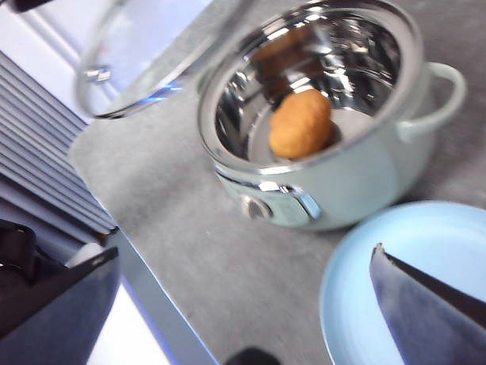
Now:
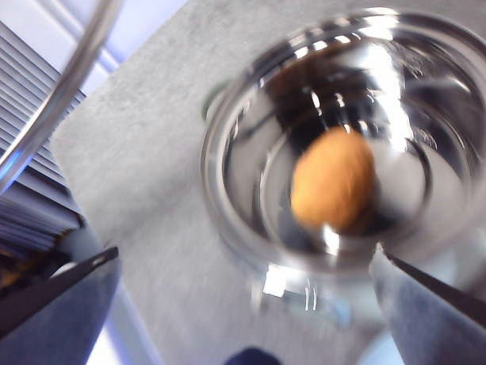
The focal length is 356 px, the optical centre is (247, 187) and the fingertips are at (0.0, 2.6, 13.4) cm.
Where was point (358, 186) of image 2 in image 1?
[318, 122]
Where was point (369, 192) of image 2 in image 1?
[329, 131]
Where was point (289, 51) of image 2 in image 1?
[263, 37]
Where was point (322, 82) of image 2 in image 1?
[290, 61]
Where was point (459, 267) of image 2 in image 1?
[393, 160]
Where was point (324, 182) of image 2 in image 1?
[292, 121]
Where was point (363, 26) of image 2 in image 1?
[309, 14]
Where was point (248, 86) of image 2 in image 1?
[235, 62]
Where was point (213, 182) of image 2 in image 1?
[208, 129]
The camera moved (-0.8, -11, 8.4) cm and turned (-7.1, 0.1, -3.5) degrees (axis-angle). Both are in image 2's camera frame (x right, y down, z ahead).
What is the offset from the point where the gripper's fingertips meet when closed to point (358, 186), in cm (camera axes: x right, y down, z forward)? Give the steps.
In image 1: (318, 122)
Lens distortion: small
Corrected for the turn = (318, 122) rotated by (7.1, -0.1, 3.5) degrees = (325, 80)
Shift in y = 80 - 186 = -106 px
Pixels from centre = 80 - 187 = -107 px
Depth = (focal length * move down - pixels from centre * move ahead) / shift = (356 * (-11) - (-107) * 8.4) / (-106) = (-3916 - (-898.8)) / (-106) = -3017.2 / (-106) = 28.5 cm
Right of the camera = (x - centre x) * depth / focal length = (358 - 247) * 28.5 / 356 = 8.9 cm
Down from the camera = (y - centre y) * depth / focal length = (186 - 187) * 28.5 / 356 = -0.1 cm
From the fingertips = (right, down, depth) - fingertips = (8.9, -0.1, 28.5) - (0.0, 2.6, 13.4) = (8.9, -2.7, 15.1) cm
Between the fingers? no
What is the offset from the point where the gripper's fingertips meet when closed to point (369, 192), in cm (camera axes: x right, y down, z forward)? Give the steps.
In image 1: (329, 131)
Lens distortion: small
Corrected for the turn = (329, 131) rotated by (7.1, -0.1, 3.5) degrees = (335, 90)
Shift in y = 90 - 192 = -102 px
Pixels from centre = 90 - 187 = -97 px
Depth = (focal length * move down - pixels from centre * move ahead) / shift = (356 * (-11) - (-97) * 8.4) / (-102) = (-3916 - (-814.8)) / (-102) = -3101.2 / (-102) = 30.4 cm
Right of the camera = (x - centre x) * depth / focal length = (369 - 247) * 30.4 / 356 = 10.4 cm
Down from the camera = (y - centre y) * depth / focal length = (192 - 187) * 30.4 / 356 = 0.4 cm
From the fingertips = (right, down, depth) - fingertips = (10.4, 0.4, 30.4) - (0.0, 2.6, 13.4) = (10.4, -2.2, 17.0) cm
Between the fingers? no
